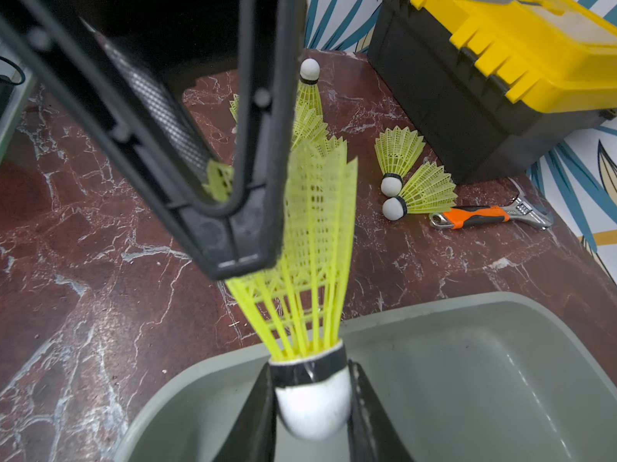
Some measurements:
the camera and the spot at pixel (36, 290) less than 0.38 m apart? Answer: Yes.
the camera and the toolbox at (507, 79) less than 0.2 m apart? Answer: No.
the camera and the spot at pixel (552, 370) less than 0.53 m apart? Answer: Yes.
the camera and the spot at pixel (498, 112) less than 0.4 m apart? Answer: Yes.
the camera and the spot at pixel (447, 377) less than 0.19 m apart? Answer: No.
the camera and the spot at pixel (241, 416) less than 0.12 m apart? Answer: Yes.
